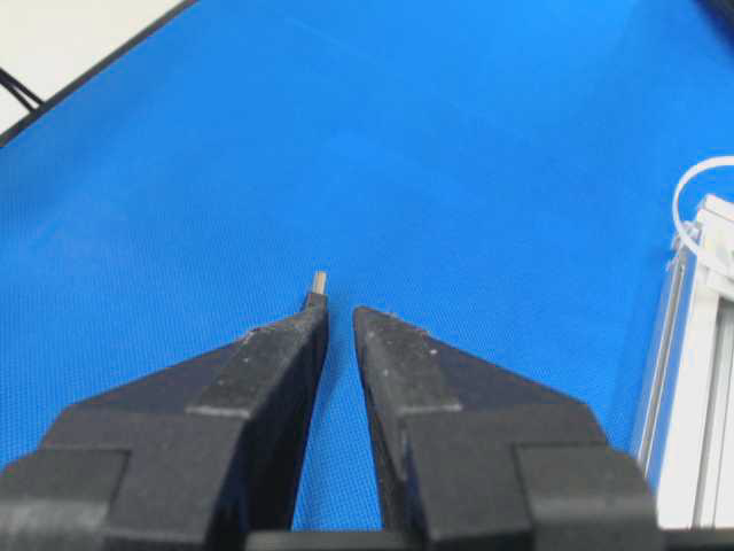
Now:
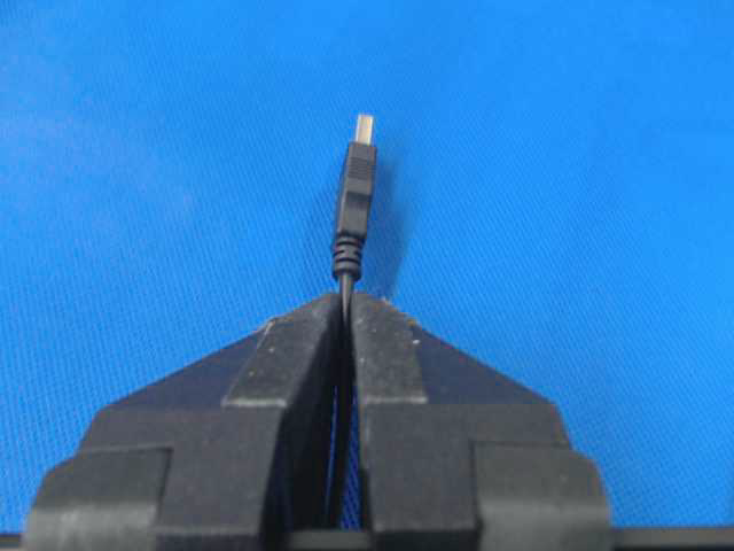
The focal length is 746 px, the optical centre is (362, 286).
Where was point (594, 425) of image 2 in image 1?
hidden
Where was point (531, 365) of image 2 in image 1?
hidden
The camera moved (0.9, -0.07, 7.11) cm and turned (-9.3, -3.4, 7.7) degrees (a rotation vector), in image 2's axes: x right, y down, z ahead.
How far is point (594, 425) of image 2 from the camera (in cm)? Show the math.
Same point in image 1: hidden, so can't triangulate
Estimated depth: about 15.9 cm
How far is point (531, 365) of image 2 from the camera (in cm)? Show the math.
Same point in image 1: hidden, so can't triangulate
Estimated depth: about 16.5 cm
